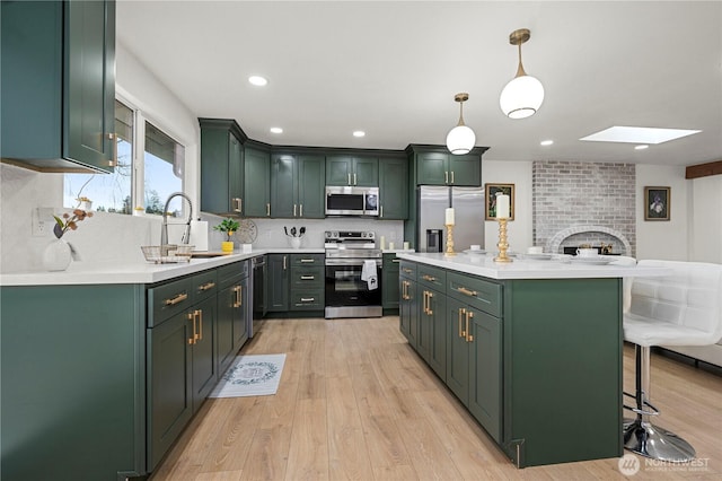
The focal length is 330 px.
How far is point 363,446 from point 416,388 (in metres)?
0.79

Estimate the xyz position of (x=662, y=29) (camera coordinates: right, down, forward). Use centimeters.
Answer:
(195, -136, 211)

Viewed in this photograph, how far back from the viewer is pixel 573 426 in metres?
1.59

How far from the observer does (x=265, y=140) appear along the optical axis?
4.57 m

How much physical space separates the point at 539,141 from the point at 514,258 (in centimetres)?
289

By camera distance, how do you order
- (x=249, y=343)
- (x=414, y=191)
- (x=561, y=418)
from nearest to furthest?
(x=561, y=418), (x=249, y=343), (x=414, y=191)

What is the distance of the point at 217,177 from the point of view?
384 cm

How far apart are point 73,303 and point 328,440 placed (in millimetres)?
1368

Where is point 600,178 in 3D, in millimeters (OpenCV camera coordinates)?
(4324, -1109, 5895)

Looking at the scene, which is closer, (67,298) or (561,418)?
(67,298)

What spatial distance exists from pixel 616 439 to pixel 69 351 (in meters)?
2.50

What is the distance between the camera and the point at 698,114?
11.8 feet

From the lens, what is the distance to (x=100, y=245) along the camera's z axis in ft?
6.68

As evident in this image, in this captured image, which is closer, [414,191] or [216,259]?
[216,259]

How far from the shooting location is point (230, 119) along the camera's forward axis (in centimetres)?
375

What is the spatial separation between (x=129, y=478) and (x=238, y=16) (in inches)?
96.3

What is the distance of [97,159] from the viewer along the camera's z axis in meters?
1.51

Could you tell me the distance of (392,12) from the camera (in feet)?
6.34

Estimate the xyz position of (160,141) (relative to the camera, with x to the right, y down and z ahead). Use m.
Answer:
(-1.90, -0.94, 3.10)

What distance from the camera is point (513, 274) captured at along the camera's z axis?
152 centimetres

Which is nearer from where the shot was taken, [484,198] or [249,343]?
[249,343]

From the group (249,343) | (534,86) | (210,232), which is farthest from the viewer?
(210,232)

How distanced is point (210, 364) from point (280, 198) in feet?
10.1
